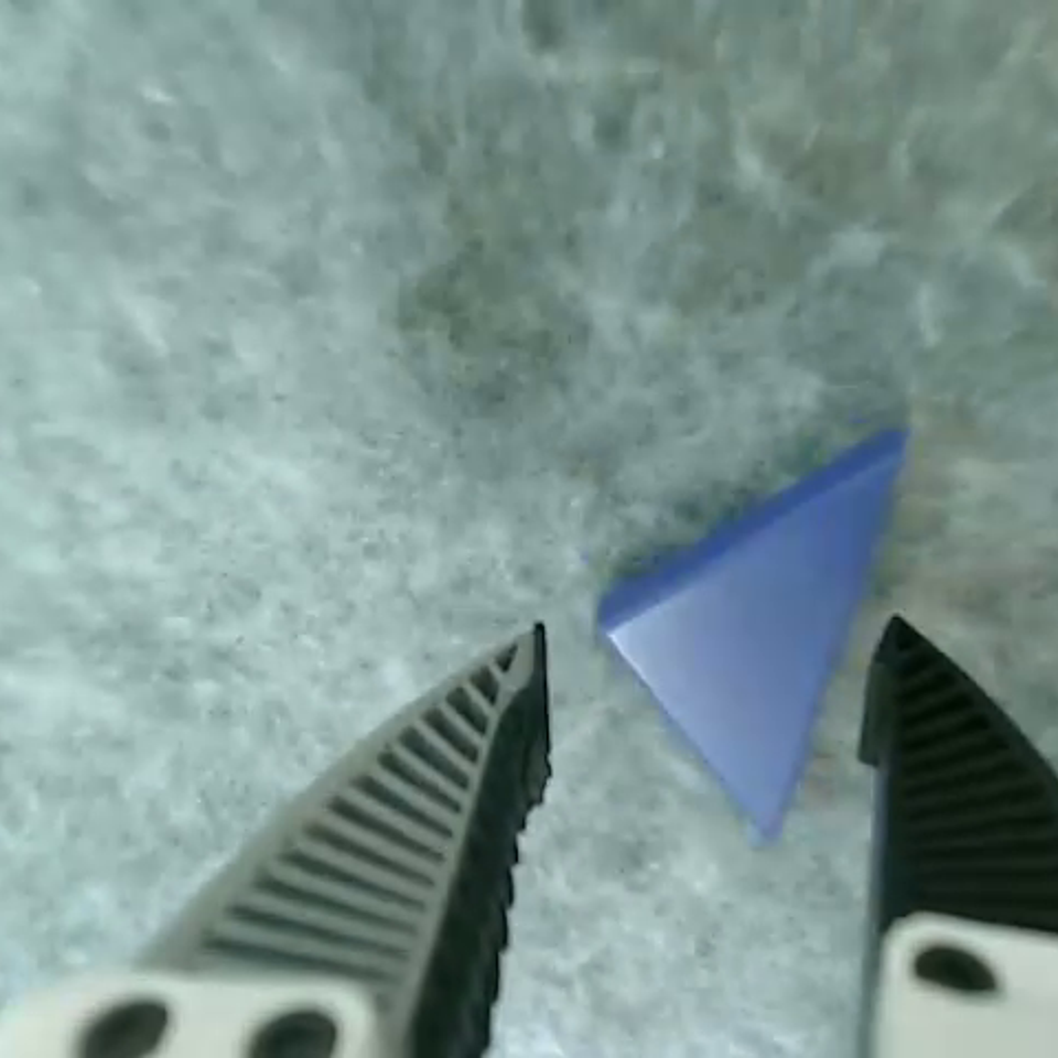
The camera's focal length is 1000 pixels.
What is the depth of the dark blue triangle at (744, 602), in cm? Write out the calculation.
Actual size ≈ 2.8 cm
Endpoints: (645, 568), (845, 638)
Size in pixels = sqrt((845 - 645)^2 + (638 - 568)^2) = 212 px
Distance from the camera = focal length * actual size / size in pixels = 1000 * 2.8 / 212 = 13.2 cm
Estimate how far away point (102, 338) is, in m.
0.12
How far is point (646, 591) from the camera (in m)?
0.13
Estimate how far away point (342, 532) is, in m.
0.13
